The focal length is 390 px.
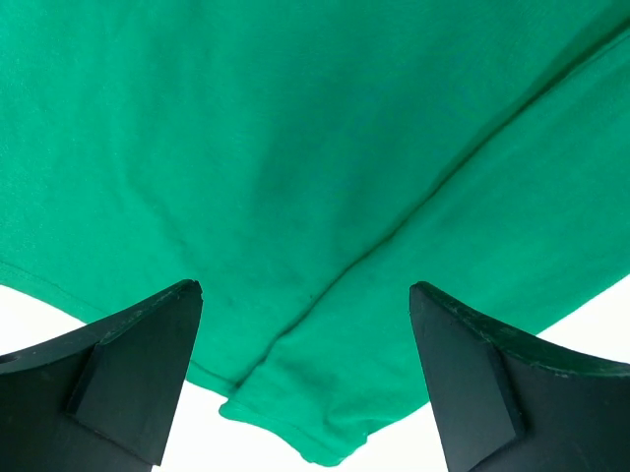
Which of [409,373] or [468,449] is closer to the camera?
[468,449]

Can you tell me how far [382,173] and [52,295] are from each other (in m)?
0.228

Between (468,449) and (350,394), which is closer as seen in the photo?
(468,449)

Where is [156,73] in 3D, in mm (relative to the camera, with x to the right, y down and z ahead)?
(-66, -69, 157)

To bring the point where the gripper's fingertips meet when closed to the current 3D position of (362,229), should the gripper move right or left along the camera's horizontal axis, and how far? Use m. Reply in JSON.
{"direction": "right", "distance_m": 0.027}

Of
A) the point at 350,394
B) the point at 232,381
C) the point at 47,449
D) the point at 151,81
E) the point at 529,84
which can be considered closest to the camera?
the point at 47,449

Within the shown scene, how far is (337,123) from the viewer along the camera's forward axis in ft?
0.509

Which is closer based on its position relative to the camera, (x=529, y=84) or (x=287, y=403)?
(x=529, y=84)

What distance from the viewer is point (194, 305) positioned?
0.145 m

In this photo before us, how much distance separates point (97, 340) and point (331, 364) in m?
0.164

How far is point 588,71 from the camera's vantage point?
0.128 metres

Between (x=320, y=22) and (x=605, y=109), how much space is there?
105mm

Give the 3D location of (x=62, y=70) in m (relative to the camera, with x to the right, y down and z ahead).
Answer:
(-0.110, -0.074, 0.164)

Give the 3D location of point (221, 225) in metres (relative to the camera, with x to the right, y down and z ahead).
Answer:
(-0.048, -0.008, 0.194)

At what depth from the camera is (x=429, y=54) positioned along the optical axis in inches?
5.34

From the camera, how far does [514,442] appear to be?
0.230 feet

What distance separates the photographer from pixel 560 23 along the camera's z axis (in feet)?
0.408

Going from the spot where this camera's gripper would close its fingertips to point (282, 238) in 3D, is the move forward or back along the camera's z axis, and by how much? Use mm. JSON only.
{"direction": "forward", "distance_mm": 41}

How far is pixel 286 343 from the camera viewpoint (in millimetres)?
226

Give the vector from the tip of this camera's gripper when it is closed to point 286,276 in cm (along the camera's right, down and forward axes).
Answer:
(-1.0, 0.2, 5.4)

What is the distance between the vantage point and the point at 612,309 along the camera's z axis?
18.5 centimetres

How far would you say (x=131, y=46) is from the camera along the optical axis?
0.502ft

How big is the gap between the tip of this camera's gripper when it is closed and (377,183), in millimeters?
55

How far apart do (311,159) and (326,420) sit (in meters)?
0.170

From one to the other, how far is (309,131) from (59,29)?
0.109 m

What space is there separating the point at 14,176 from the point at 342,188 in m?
0.175

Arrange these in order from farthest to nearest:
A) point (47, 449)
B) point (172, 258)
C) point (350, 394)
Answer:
point (350, 394) > point (172, 258) > point (47, 449)
